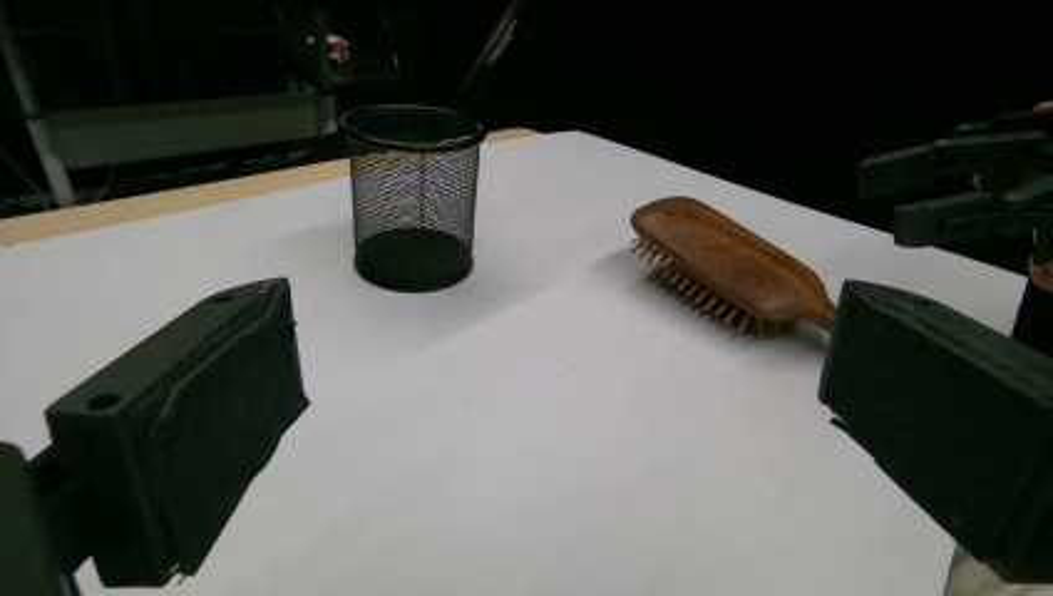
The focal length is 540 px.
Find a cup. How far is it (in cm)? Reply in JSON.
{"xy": [413, 197], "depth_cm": 32.0}
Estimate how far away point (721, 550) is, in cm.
21.9
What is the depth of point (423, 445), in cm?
24.8
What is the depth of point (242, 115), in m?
1.61
